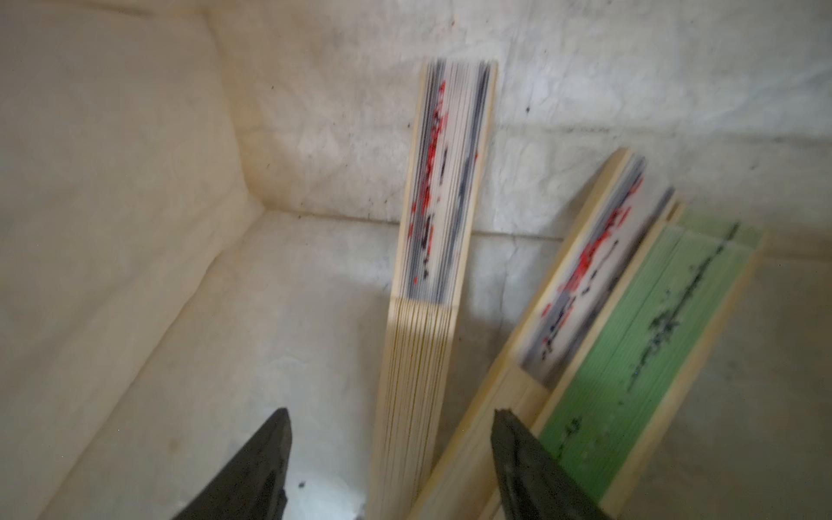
If I nudge the green fan at <653, 336> horizontally to decrease its separation from the gripper, does it move right or left?
A: left
B: right

A

If you rotated the image a half turn, which side of the white fan at <440, 180> would the green fan at <653, 336> be on, right or left?
A: right
B: left

B

